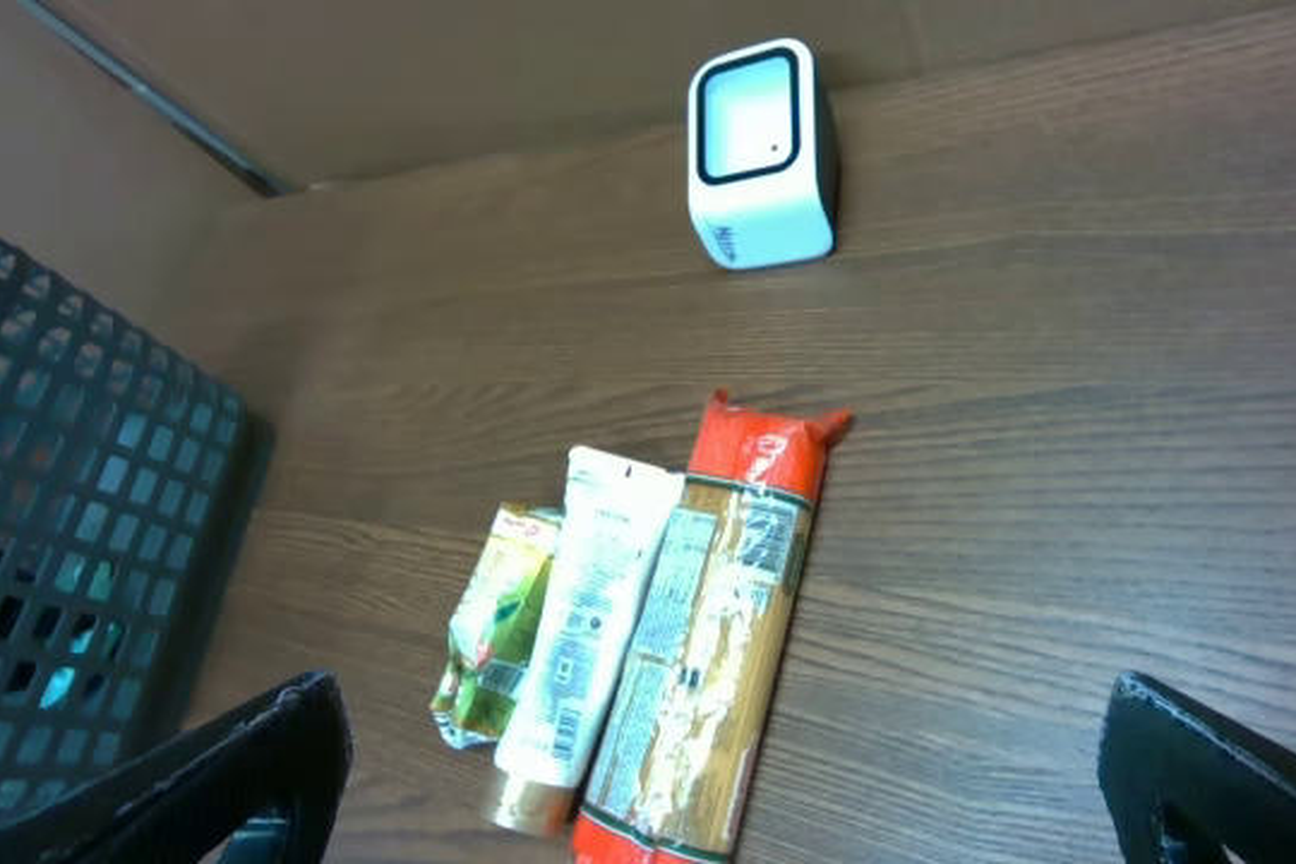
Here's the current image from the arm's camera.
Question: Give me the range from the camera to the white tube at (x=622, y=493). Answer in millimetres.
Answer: Close to 468 mm.

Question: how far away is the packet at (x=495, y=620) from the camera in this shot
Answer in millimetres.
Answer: The packet at (x=495, y=620) sits about 446 mm away.

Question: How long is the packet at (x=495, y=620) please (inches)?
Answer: Maybe 6 in.

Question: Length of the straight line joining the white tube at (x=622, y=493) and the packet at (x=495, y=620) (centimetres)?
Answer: It's about 10 cm.

